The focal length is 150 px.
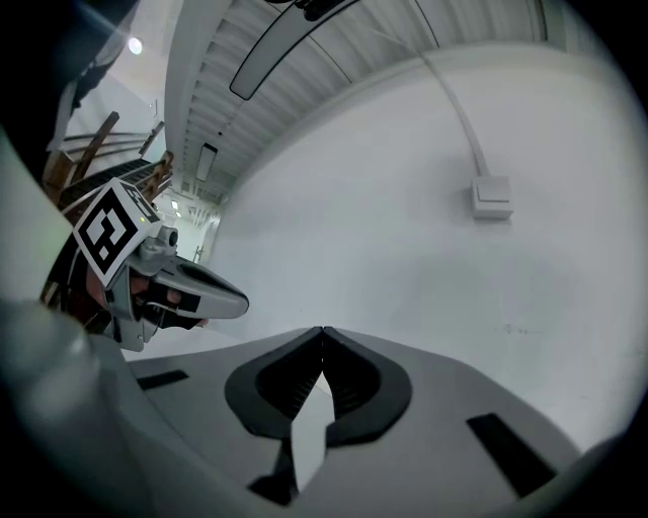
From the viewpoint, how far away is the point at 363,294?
14.55 inches

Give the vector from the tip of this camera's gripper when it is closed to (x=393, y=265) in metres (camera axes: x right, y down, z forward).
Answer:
(0.163, -0.029, 0.234)

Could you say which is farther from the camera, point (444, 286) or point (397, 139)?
point (397, 139)

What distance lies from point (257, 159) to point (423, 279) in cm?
226.8

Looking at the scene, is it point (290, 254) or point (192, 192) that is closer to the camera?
point (290, 254)

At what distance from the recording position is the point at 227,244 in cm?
144.5

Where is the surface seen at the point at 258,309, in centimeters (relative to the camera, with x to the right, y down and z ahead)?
(-33.1, 26.2, 69.1)

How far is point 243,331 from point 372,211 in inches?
34.87

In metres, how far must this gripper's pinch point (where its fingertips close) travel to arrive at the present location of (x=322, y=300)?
0.355

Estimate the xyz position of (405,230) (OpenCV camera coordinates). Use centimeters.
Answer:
(18.8, -6.1, 34.0)

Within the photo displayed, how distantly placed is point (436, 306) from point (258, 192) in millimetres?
1355

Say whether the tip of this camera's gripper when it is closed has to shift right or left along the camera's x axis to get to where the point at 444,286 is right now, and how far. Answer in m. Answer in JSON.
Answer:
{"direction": "right", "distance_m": 0.242}

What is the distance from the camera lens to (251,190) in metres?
1.361

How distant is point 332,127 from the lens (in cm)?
69.7

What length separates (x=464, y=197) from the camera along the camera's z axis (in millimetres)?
259

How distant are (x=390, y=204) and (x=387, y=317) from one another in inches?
11.16

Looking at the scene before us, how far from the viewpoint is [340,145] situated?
1.967 feet

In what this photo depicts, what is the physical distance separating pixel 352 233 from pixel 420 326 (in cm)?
29.5

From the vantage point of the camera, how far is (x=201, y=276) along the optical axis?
0.556ft

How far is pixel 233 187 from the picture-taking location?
7.688 feet

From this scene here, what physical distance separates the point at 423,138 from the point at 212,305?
61.2 cm

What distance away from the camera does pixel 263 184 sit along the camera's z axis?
3.751 ft

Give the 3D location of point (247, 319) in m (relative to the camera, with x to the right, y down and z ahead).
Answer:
(-0.433, 0.350, 0.752)

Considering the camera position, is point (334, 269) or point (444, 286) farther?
point (334, 269)

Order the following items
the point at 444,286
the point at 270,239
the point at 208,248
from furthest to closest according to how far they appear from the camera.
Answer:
the point at 208,248
the point at 270,239
the point at 444,286

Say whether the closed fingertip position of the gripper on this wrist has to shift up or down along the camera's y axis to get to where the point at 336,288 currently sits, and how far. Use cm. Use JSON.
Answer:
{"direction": "down", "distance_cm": 4.2}

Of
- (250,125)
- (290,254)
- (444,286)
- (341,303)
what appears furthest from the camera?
(250,125)
